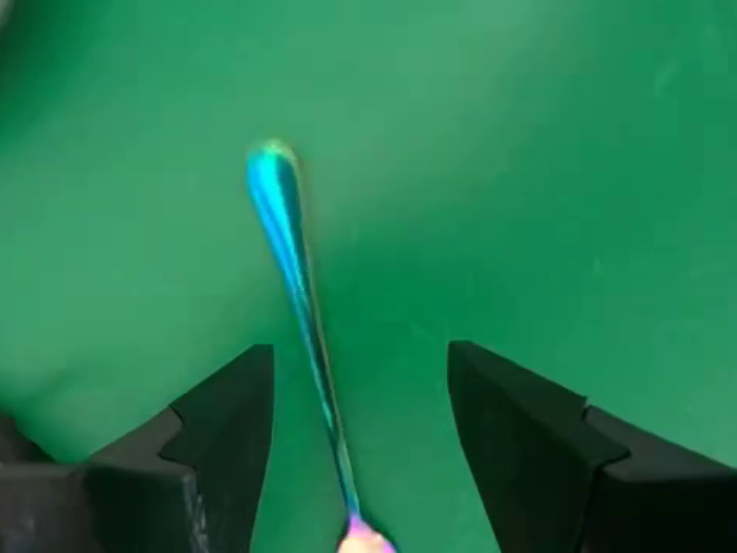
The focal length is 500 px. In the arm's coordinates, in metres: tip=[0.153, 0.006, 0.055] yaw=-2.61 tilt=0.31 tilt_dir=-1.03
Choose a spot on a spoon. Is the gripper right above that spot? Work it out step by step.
Spoon: at (274, 169)
Going straight down, the gripper lands at: (344, 327)
Gap right in the image ≈ -0.025 m
Gap up in the image ≈ 0.056 m
Image right, in the arm's axes = (cos(yaw), sin(yaw)) = (cos(-2.61), sin(-2.61)) = (-0.862, -0.507)
Image up, in the arm's axes = (-sin(yaw), cos(yaw)) = (0.507, -0.862)
Move = gap right × image right + gap up × image up = -0.025 × (-0.862, -0.507) + 0.056 × (0.507, -0.862) = (0.050, -0.036) m
Target = tip + move = (0.153, 0.006) + (0.050, -0.036) = (0.203, -0.030) m
Length of the move = √(0.050² + (-0.036)²) = 0.062 m
Lined up (within 0.02 m)? 0.062 ≥ 0.02, so no
